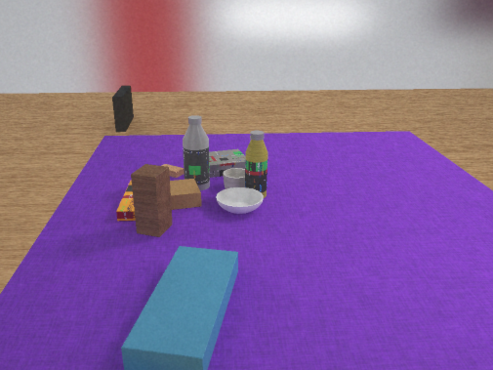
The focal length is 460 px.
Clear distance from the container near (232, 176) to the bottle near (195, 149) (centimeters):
3.3 centimeters
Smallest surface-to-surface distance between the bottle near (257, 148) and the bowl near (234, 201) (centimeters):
0.8 centimeters
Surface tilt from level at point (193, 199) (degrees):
90°
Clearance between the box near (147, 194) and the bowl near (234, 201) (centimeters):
10.3 centimeters
